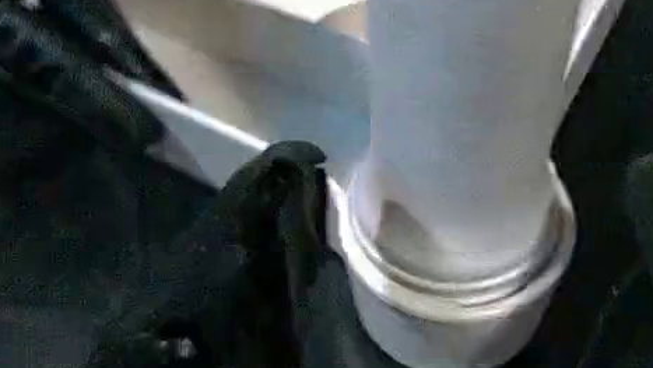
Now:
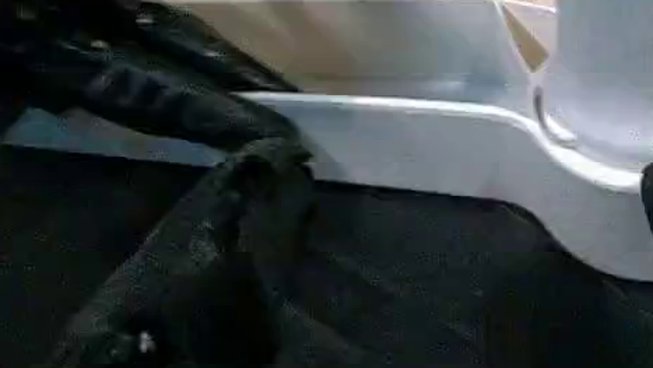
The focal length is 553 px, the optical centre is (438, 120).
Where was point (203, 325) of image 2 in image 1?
on the gripper
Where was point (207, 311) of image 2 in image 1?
on the gripper
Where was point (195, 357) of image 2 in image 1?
on the gripper
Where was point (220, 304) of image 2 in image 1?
on the gripper
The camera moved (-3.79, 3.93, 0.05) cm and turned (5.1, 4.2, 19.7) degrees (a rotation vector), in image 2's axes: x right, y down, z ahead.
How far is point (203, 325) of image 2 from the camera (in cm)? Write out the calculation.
Match in image 1: it moves with the camera, so can't triangulate
Estimated depth ≈ 6.6 cm
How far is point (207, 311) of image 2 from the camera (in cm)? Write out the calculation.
Match in image 1: it moves with the camera, so can't triangulate
Estimated depth ≈ 6.7 cm
